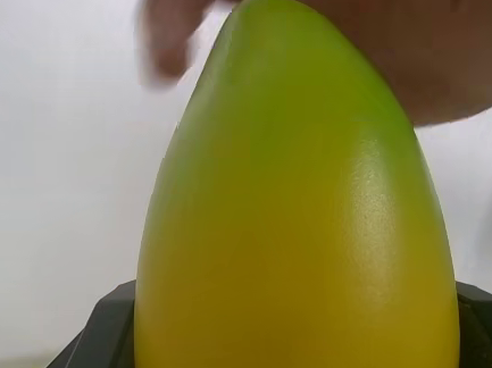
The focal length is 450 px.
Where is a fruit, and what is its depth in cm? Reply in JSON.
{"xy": [297, 333], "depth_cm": 5.8}
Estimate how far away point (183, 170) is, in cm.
6.7
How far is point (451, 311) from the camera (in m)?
0.067
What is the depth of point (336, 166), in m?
0.062
